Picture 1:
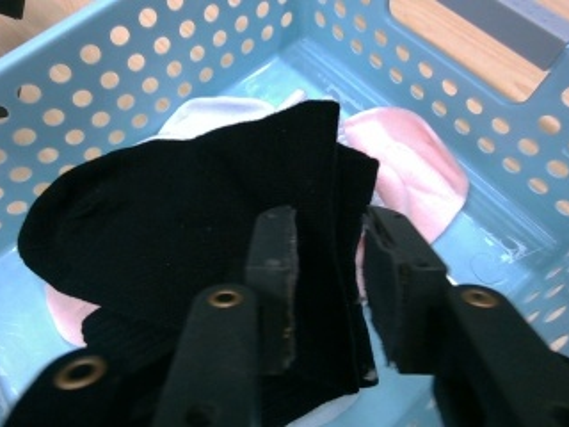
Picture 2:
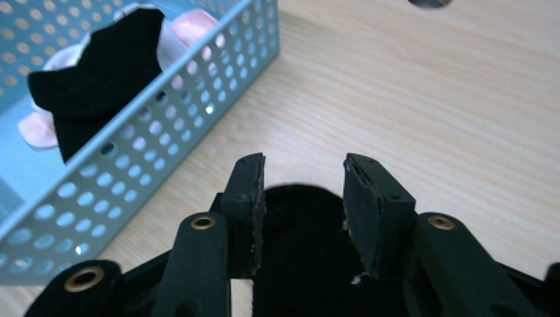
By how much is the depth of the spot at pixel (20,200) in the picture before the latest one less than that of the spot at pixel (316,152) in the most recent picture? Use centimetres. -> 4.1
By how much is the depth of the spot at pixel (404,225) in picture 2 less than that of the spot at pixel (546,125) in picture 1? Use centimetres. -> 8.1
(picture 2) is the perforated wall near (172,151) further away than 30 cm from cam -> No
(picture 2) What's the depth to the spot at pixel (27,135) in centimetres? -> 25.6
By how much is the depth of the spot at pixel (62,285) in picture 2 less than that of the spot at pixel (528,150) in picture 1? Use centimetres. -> 11.4
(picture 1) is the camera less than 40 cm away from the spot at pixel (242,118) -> Yes
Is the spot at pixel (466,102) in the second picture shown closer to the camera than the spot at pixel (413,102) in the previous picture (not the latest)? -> No
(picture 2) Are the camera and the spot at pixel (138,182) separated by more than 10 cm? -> Yes
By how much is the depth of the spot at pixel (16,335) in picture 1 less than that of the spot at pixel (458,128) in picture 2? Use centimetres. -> 4.1
